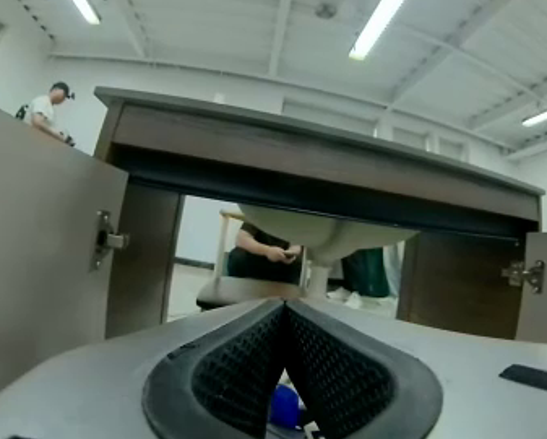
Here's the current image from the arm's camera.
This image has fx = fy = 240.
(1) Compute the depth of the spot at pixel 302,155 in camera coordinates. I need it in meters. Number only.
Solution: 0.26
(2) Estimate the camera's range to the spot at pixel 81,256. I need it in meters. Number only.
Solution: 0.19
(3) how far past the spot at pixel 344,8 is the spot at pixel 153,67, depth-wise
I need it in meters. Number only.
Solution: 1.23
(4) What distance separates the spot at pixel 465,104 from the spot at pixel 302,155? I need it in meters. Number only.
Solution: 4.21
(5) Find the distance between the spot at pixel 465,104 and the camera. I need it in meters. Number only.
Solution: 2.88
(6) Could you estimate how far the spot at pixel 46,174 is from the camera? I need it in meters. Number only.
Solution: 0.13
